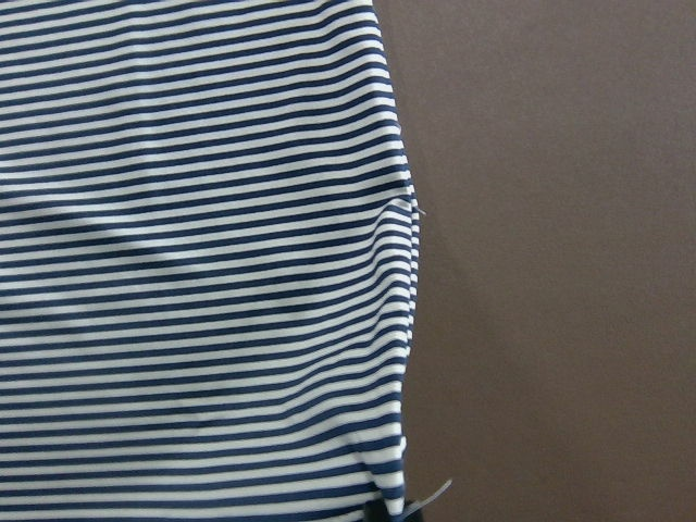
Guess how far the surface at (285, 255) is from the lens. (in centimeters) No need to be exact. 21 centimeters.
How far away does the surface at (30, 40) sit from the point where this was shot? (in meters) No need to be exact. 0.23 meters.
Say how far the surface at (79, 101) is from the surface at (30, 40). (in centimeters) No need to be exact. 4 centimeters.
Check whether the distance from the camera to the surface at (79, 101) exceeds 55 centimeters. No.
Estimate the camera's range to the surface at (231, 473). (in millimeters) 194 millimeters.
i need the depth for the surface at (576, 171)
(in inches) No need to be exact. 8 inches.
